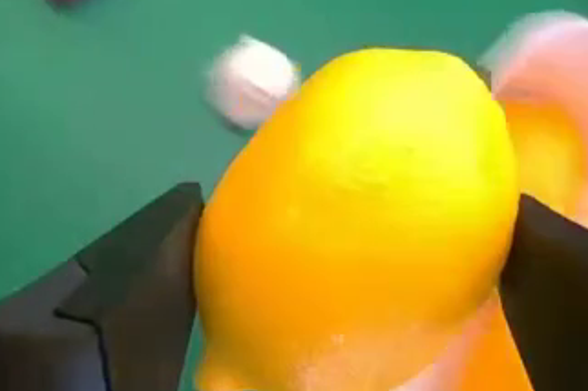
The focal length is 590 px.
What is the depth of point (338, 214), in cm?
8.1
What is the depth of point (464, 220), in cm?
8.4
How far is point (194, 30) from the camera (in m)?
0.265
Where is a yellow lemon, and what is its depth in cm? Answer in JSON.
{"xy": [357, 225], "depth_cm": 8.1}
